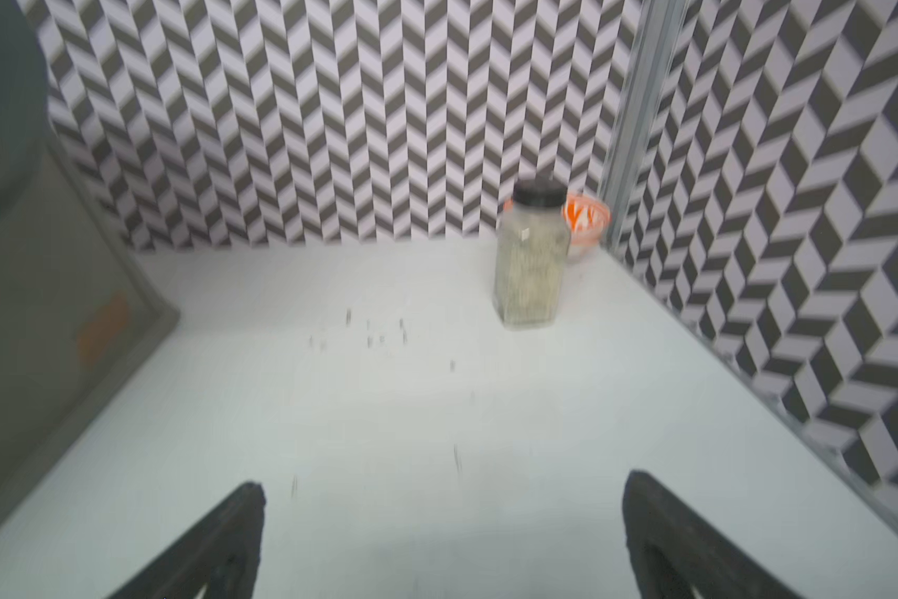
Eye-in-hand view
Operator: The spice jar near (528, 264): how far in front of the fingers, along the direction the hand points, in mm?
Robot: Around 214 mm.
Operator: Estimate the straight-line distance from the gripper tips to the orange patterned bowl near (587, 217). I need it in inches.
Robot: Around 16.2 in.
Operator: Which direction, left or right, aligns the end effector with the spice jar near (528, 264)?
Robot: Right.
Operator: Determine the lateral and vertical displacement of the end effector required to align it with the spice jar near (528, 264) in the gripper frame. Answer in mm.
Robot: Right: 100 mm; down: 26 mm.
